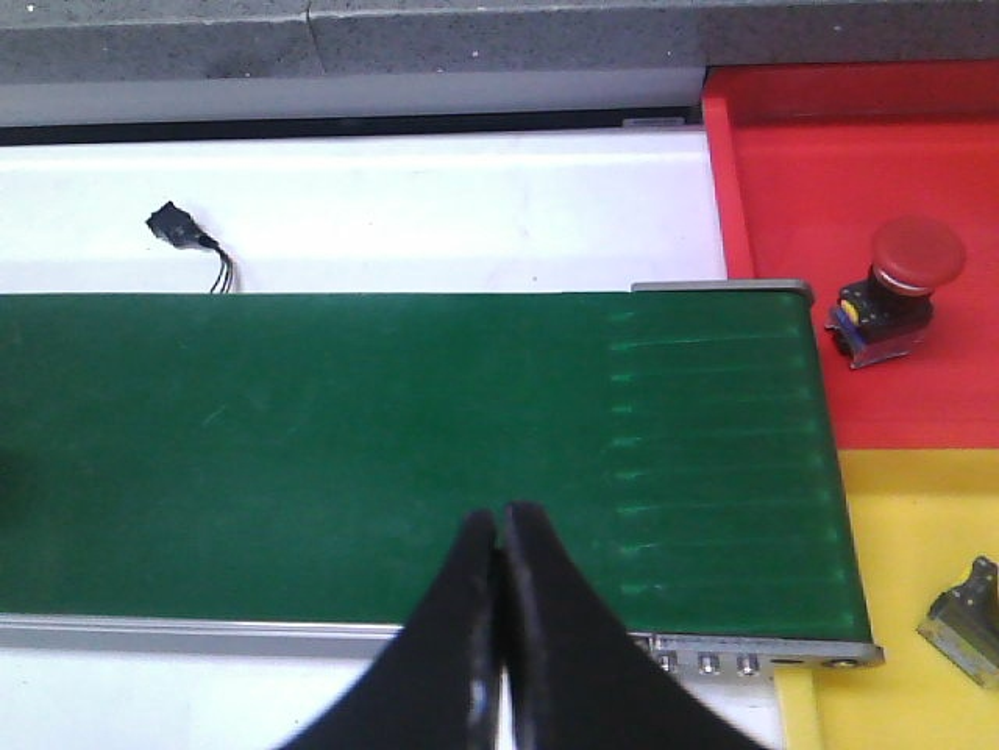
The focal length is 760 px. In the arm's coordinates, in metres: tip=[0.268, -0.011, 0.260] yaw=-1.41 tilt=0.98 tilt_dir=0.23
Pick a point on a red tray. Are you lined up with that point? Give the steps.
Red tray: at (781, 205)
Going straight down, the gripper lands at: (567, 745)
Gap right in the picture ≈ 0.140 m
Gap up in the picture ≈ 0.278 m
Picture right, in the arm's axes = (cos(yaw), sin(yaw)) = (cos(-1.41), sin(-1.41)) = (0.160, -0.987)
Picture up, in the arm's axes = (-sin(yaw), cos(yaw)) = (0.987, 0.160)
Move = gap right × picture right + gap up × picture up = 0.140 × (0.160, -0.987) + 0.278 × (0.987, 0.160) = (0.297, -0.094) m
Goal = tip + move = (0.268, -0.011) + (0.297, -0.094) = (0.565, -0.105) m
Distance to move = √(0.297² + (-0.094)²) = 0.312 m
Lined up (within 0.02 m)? 0.312 ≥ 0.02, so no
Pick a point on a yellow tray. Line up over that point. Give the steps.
Yellow tray: at (906, 594)
Going straight down, the gripper lands at: (567, 745)
Gap right in the picture ≈ 0.144 m
Gap up in the picture ≈ 0.060 m
Picture right, in the arm's axes = (cos(yaw), sin(yaw)) = (cos(-1.41), sin(-1.41)) = (0.160, -0.987)
Picture up, in the arm's axes = (-sin(yaw), cos(yaw)) = (0.987, 0.160)
Move = gap right × picture right + gap up × picture up = 0.144 × (0.160, -0.987) + 0.060 × (0.987, 0.160) = (0.082, -0.133) m
Goal = tip + move = (0.268, -0.011) + (0.082, -0.133) = (0.350, -0.144) m
Distance to move = √(0.082² + (-0.133)²) = 0.156 m
Lined up already (within 0.02 m)? 0.156 ≥ 0.02, so no
